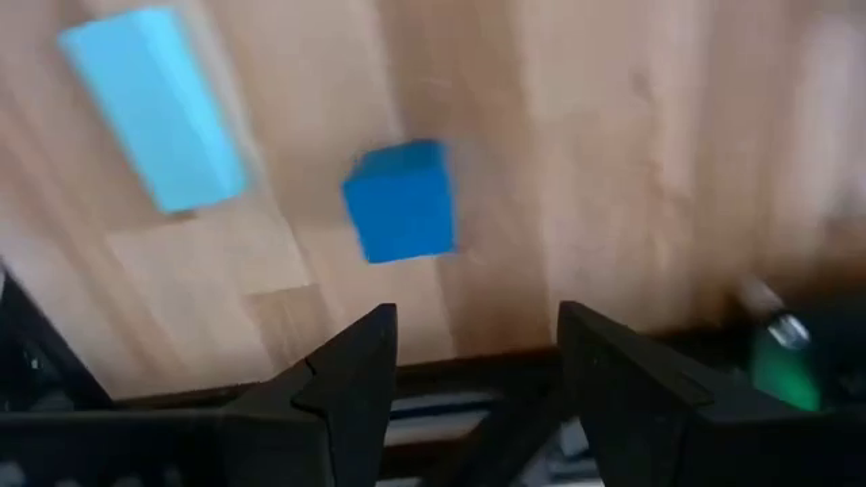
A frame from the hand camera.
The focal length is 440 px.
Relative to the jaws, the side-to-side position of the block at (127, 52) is 0.11m to the left.
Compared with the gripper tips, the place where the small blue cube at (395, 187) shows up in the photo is higher.
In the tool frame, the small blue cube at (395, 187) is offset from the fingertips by 0.02m to the left, 0.03m up and 0.04m forward.
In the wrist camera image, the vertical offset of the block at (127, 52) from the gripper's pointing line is 0.06m up.
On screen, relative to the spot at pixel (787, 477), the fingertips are higher.
